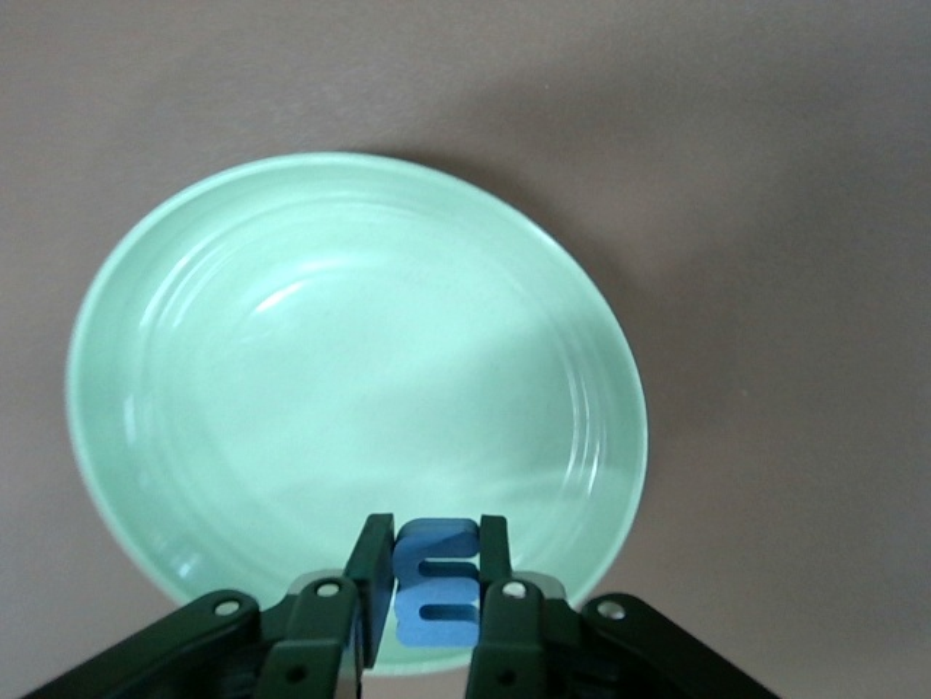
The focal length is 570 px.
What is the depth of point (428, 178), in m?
0.159
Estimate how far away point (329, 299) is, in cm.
19.7
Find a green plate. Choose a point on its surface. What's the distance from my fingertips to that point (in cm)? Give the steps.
Where the fingertips would meet: pixel (434, 569), depth ~ 16.4 cm
Green plate: pixel (330, 338), depth ~ 20.3 cm
Forward = object depth - fingertip depth = 20.3 - 16.4 = 3.9 cm
Right of the fingertips ~ -4.0 cm
Down from the fingertips ~ -6.8 cm
Total distance = sqrt(forward**2 + right**2 + down**2) = sqrt(3.9**2 + (-4.0)**2 + (-6.8)**2) = 8.8 cm
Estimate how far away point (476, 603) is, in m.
0.157
